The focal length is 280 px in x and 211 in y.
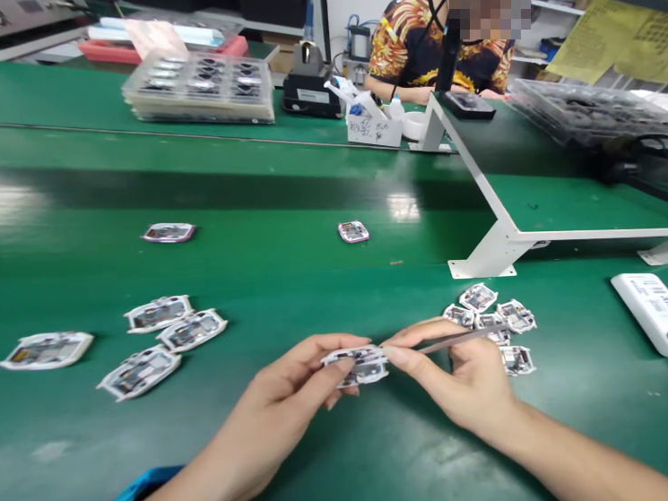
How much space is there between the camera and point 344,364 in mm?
246

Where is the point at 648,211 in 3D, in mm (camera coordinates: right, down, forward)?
(387, -64, 252)

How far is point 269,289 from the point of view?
0.39 metres

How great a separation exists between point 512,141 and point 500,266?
0.28m

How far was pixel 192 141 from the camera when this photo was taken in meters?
0.63

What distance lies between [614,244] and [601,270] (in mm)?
95

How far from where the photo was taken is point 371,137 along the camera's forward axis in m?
0.60

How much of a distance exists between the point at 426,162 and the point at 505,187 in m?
0.34

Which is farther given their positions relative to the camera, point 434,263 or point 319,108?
point 319,108

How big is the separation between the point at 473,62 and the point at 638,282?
991mm

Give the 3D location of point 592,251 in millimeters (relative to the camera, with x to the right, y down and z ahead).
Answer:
(437, 6, 383)

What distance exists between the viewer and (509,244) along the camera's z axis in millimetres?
272

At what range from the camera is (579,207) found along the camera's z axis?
264 millimetres

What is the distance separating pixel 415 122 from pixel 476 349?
621mm

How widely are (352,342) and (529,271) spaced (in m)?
0.30

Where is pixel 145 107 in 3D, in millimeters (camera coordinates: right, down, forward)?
(-325, -348, 637)

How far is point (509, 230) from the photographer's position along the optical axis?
258 mm

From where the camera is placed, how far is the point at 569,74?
0.40m

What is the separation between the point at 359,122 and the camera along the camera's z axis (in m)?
0.57
